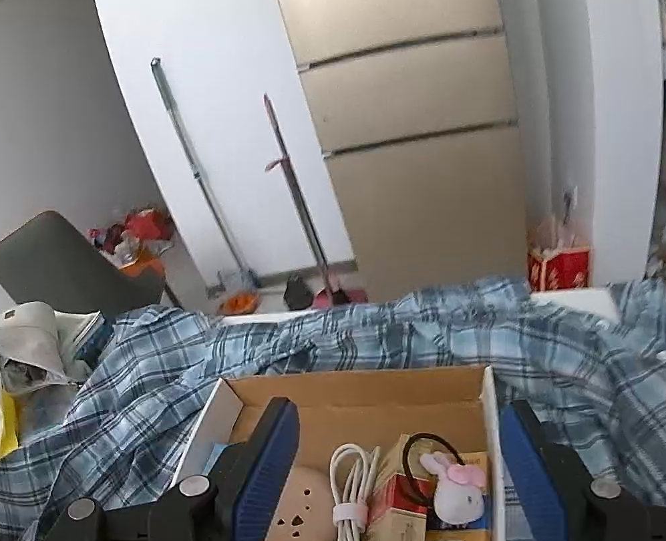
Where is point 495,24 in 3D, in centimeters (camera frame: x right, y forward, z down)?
(36.1, 79.8, -60.0)

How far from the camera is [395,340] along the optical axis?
15.02 inches

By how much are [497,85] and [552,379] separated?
2.759 ft

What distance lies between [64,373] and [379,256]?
37.21 inches

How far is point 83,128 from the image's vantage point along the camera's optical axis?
2.586 m

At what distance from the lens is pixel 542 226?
1.348 meters

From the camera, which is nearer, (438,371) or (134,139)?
(438,371)

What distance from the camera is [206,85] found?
1.486m

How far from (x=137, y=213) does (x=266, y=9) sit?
2.150 meters

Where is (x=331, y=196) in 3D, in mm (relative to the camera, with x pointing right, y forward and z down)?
(-9, 1684, -305)

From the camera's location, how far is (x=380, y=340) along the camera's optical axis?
15.06 inches

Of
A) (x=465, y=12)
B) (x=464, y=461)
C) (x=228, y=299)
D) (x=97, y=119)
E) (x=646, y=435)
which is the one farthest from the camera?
(x=97, y=119)

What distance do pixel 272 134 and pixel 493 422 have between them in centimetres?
151.1

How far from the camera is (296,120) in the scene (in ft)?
4.994

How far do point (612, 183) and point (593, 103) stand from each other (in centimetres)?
26.5

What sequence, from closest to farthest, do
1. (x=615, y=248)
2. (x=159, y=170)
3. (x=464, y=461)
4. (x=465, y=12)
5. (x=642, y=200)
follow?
(x=464, y=461), (x=465, y=12), (x=642, y=200), (x=615, y=248), (x=159, y=170)

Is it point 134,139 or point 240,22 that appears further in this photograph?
point 134,139

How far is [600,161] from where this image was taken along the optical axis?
1.000 meters

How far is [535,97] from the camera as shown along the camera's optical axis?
1323mm

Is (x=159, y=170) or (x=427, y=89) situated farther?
(x=159, y=170)

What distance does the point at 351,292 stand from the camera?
5.455 ft

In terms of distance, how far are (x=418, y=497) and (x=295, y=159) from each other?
1.534 meters

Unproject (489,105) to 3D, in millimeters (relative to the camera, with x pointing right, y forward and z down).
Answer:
(376, 917, -423)
